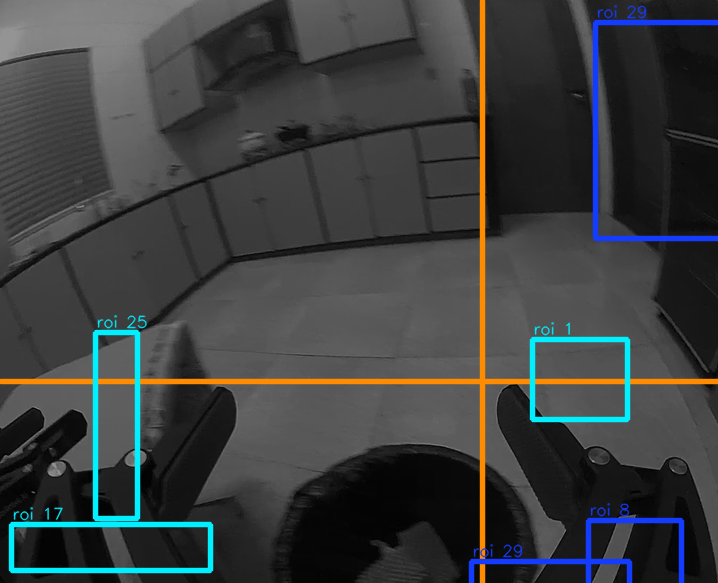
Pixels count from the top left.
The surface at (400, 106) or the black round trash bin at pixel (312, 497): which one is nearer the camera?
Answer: The black round trash bin at pixel (312, 497), it seems.
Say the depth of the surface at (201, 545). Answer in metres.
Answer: Roughly 0.37 meters.
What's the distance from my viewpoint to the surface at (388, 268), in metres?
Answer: It's roughly 1.88 meters from the lens.
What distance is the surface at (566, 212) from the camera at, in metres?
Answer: Maybe 2.22 meters.
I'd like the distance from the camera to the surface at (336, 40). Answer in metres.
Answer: I'd say 1.69 meters.
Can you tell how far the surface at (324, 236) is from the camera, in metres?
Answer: That's 2.32 meters.
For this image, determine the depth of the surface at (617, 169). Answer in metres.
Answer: It's 1.78 meters away.
